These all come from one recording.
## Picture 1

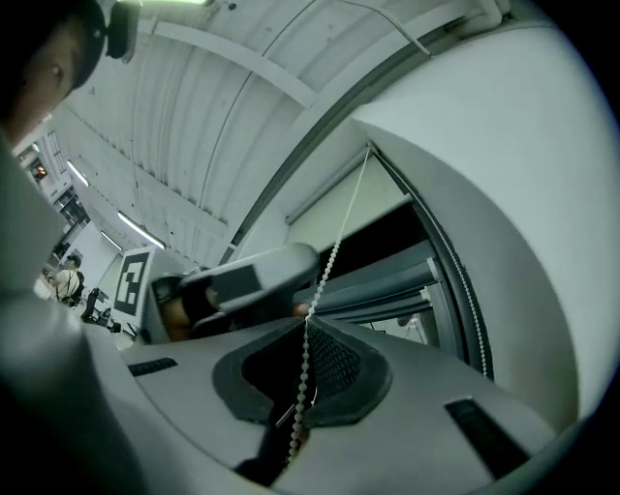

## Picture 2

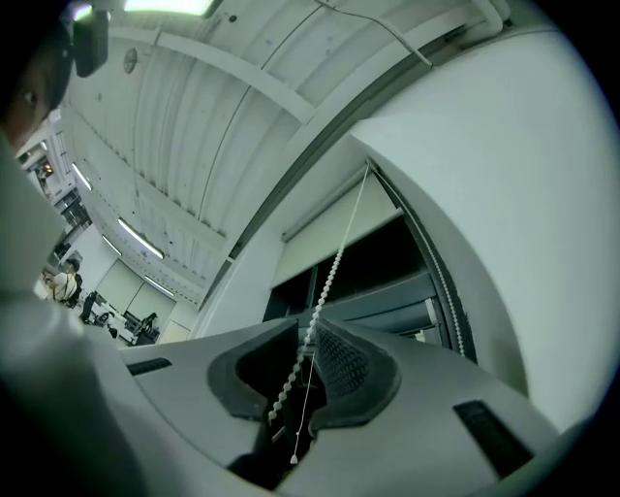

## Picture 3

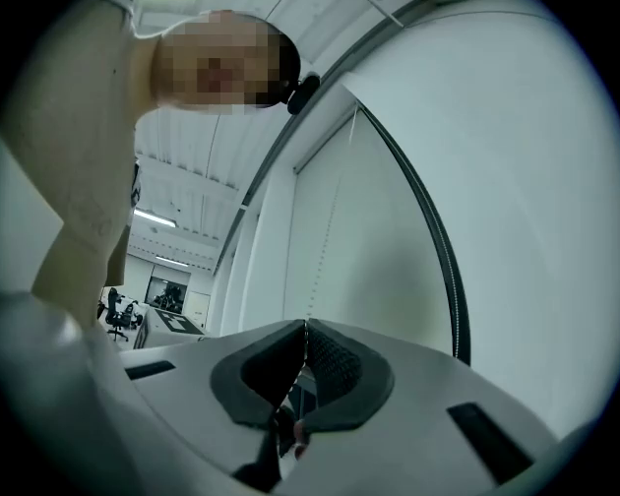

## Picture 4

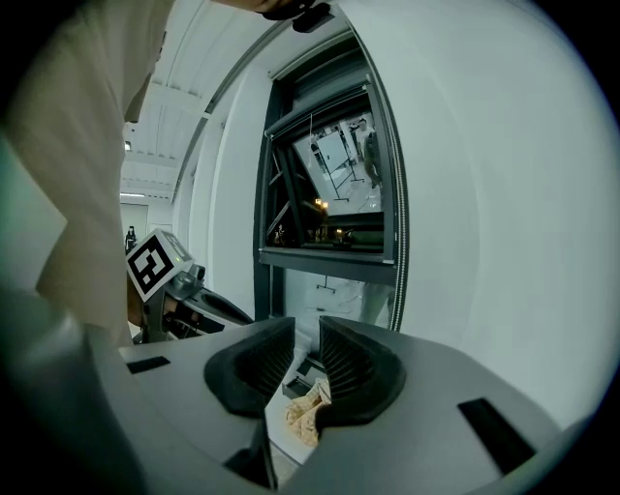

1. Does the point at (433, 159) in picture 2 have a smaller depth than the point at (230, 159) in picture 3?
Yes
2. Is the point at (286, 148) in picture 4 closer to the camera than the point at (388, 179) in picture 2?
No
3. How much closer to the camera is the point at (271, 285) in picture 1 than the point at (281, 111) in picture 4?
0.831 metres
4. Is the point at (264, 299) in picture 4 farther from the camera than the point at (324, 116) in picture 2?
Yes
